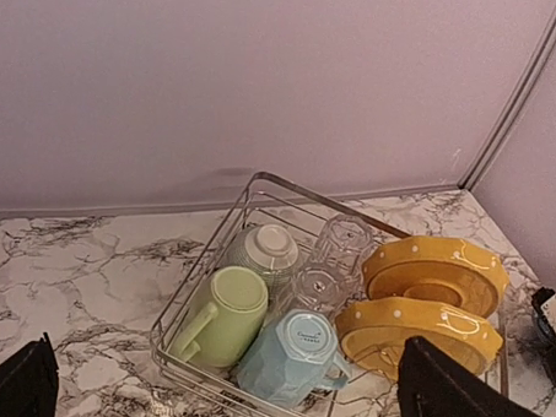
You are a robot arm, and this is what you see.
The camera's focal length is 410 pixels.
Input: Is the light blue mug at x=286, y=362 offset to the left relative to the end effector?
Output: no
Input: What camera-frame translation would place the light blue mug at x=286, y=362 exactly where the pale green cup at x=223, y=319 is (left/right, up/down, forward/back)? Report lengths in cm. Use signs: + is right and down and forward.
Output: (-5.5, -2.8, +3.9)
